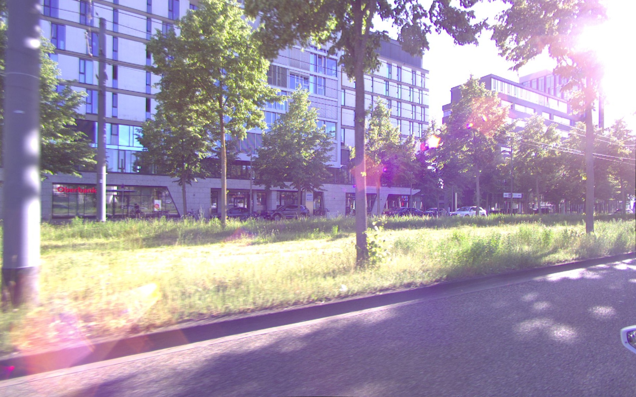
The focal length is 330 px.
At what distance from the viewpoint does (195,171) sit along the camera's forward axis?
28618 mm

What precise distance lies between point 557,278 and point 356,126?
505 centimetres

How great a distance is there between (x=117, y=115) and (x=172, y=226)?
91.3ft

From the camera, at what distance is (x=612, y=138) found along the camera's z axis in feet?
135

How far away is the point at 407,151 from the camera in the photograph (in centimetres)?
3371

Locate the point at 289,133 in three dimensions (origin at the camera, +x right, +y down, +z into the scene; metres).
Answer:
(-2.86, -6.06, 30.40)

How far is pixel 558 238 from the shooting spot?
10000 mm

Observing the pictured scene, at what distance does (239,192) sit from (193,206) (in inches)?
272

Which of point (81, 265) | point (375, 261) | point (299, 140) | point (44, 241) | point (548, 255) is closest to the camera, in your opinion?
point (375, 261)

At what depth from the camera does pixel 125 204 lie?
35472mm

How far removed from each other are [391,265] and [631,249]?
343 inches

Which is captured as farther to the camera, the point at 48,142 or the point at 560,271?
the point at 48,142

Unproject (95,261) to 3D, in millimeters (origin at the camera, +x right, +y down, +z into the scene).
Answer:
(-4950, 1280, 7168)

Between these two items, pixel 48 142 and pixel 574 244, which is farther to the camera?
pixel 48 142

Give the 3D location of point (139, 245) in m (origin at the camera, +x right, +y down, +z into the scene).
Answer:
(-5.15, 1.22, 9.28)

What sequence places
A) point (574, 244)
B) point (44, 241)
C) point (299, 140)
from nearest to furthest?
point (574, 244), point (44, 241), point (299, 140)

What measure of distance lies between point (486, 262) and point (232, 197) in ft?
131

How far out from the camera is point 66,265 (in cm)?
583

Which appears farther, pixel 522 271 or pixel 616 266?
pixel 616 266

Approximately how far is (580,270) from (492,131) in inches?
783

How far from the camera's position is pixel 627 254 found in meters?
9.59

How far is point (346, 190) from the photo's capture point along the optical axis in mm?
50353

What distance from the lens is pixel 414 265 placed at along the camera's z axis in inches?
248
